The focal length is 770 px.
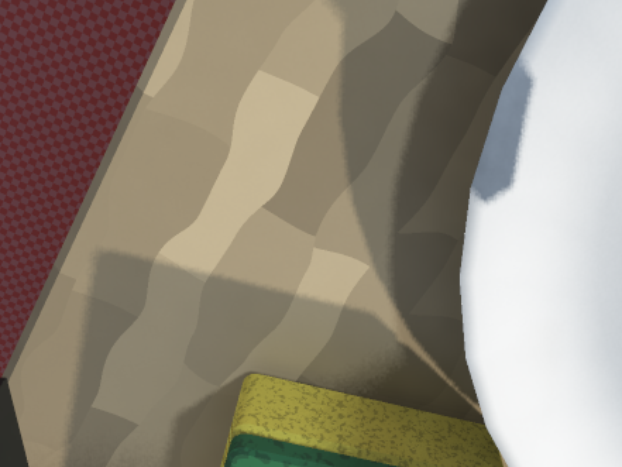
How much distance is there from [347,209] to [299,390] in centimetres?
4.5

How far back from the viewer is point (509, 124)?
0.421ft

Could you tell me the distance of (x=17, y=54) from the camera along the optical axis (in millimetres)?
1115

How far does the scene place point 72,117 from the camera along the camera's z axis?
1.15 m

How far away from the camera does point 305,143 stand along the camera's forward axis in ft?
0.50

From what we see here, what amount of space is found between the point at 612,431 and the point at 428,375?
0.04 metres

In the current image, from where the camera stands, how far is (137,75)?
1120 mm

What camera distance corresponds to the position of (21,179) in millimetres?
1201

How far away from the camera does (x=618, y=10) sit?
123 millimetres

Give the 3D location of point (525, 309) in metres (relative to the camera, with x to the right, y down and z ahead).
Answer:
(0.042, 0.015, 0.149)

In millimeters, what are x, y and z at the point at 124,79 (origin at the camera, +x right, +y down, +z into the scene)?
(-270, -223, 1124)

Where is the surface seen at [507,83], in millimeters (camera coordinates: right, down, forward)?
(32, -25, 125)

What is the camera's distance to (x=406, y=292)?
0.550 ft

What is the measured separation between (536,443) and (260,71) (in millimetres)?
96

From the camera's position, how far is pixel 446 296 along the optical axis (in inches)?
6.60
